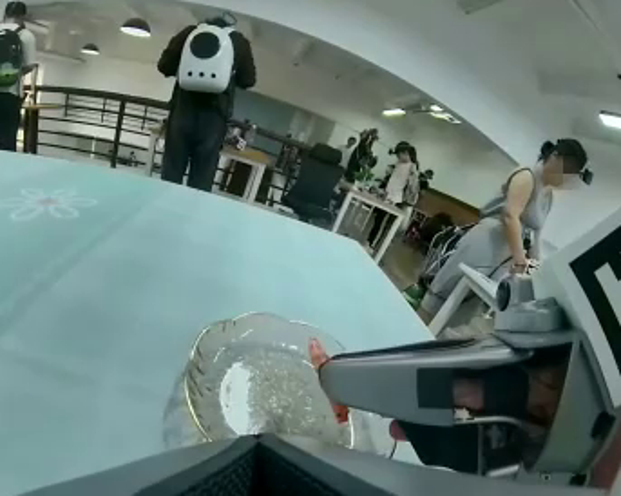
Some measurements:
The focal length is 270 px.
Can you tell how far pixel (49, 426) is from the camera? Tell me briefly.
About 8.6 cm from the camera.
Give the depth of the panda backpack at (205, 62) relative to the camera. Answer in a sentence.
The camera is 139.1 cm from the panda backpack at (205, 62).
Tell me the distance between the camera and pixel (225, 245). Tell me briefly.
40.2 cm.
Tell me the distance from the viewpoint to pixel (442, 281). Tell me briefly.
Maybe 148.9 cm.
